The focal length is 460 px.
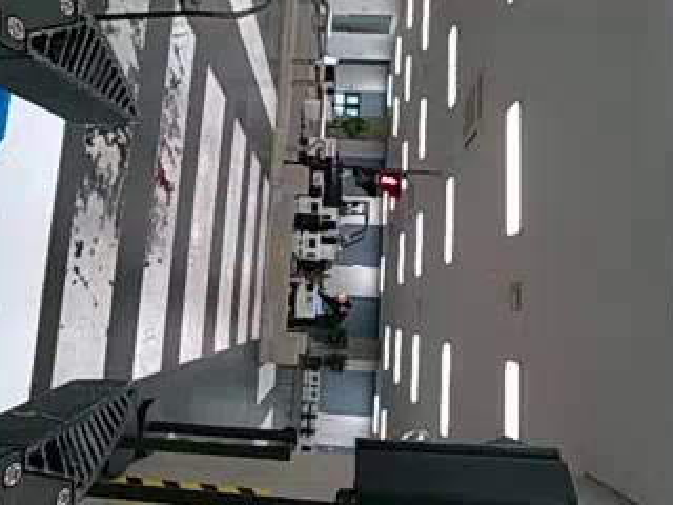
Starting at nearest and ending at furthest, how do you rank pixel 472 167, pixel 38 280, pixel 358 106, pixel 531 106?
pixel 38 280
pixel 531 106
pixel 472 167
pixel 358 106

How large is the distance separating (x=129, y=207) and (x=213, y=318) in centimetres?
182.5

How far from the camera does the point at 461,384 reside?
564.1 cm

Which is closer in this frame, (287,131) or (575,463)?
(575,463)

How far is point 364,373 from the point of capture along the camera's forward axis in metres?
12.429

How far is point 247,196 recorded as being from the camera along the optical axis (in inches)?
193.52

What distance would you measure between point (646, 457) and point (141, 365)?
269.3 centimetres

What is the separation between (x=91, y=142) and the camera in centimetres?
184.5

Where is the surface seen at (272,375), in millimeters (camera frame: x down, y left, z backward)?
(2042, 1073, -7486)

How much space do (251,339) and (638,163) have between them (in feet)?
14.414

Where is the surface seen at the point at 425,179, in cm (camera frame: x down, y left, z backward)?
(-131.9, -160.2, -839.7)

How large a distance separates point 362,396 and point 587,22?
1065.1cm

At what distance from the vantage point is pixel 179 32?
2.736 meters

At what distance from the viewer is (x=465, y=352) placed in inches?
218.73

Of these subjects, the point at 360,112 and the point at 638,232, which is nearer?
the point at 638,232

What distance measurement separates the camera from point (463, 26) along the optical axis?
6.641 meters

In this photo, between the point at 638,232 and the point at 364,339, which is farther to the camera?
the point at 364,339

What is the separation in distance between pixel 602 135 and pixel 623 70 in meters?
0.389

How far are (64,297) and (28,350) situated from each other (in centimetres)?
25.4

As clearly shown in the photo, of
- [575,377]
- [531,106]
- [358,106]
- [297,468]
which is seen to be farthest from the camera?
[358,106]

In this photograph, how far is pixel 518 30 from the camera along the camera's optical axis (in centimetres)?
453.9

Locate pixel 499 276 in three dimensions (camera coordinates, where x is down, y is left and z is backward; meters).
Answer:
(0.242, -1.612, -4.656)

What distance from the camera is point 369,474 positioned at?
1.524 m
